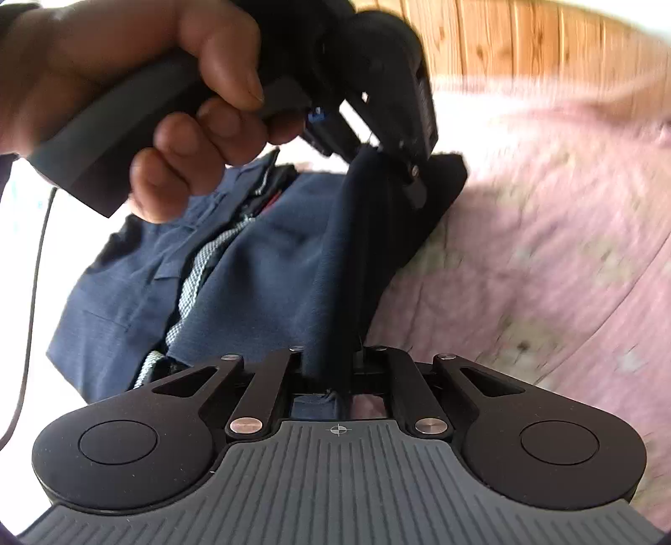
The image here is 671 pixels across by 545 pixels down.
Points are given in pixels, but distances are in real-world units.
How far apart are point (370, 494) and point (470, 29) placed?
0.517m

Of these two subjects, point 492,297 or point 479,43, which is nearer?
point 492,297

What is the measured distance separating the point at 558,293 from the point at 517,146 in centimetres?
22.3

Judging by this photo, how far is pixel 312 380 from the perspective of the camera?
0.307ft

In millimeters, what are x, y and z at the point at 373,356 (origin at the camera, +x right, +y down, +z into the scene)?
(11, 27, 109)

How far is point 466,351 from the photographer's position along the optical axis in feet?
0.541

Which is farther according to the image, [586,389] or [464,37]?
[464,37]

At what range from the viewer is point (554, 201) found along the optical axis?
0.759 ft

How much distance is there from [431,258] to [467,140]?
19.8 centimetres

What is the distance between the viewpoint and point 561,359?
13.7 cm

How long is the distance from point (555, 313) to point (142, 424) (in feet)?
0.664

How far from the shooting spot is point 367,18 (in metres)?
0.074

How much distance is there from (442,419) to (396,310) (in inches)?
5.43

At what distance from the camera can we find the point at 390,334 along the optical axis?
0.620ft

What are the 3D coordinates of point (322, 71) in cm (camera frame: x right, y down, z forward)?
(-0.7, -8.0, 10.0)

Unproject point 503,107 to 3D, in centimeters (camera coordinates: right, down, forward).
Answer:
(23.0, -24.7, 35.5)

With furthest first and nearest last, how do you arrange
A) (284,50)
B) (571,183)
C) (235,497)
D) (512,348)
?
(571,183) > (512,348) > (284,50) > (235,497)

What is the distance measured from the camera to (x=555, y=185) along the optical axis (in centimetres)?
24.6

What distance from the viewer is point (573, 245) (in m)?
0.193

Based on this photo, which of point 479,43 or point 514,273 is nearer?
point 514,273

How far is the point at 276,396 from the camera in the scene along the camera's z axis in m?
0.071

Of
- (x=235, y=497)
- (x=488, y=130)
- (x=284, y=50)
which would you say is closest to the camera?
(x=235, y=497)

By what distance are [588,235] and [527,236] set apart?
6.0 centimetres
